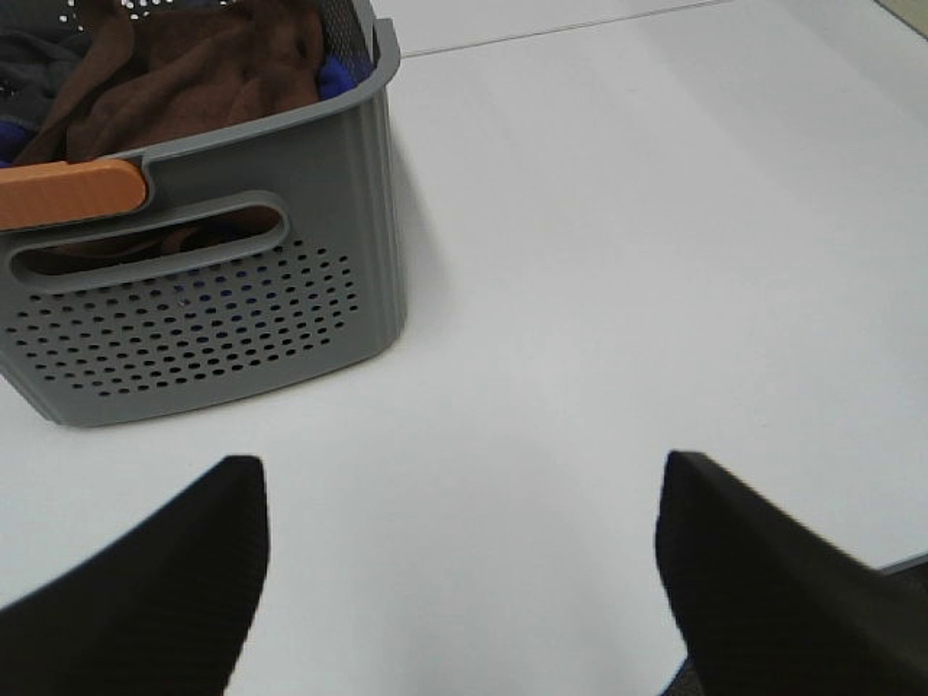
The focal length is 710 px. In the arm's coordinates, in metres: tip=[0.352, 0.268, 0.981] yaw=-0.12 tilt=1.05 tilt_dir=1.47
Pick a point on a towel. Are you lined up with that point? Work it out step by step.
Towel: at (189, 81)
Where the gripper would land if lowered vertically: below the image
Gap right in the image ≈ -0.184 m
Gap up in the image ≈ 0.377 m
Image right, in the arm's axes = (cos(yaw), sin(yaw)) = (cos(-0.12), sin(-0.12)) = (0.993, -0.120)
Image up, in the arm's axes = (-sin(yaw), cos(yaw)) = (0.120, 0.993)
Move = gap right * image right + gap up * image up = -0.184 * (0.993, -0.120) + 0.377 * (0.120, 0.993) = (-0.137, 0.396) m
Goal = tip + move = (0.352, 0.268) + (-0.137, 0.396) = (0.215, 0.664) m
Distance to move = sqrt((-0.137)^2 + 0.396^2) = 0.419 m
Lined up (within 0.02 m)? 0.419 >= 0.02, so no
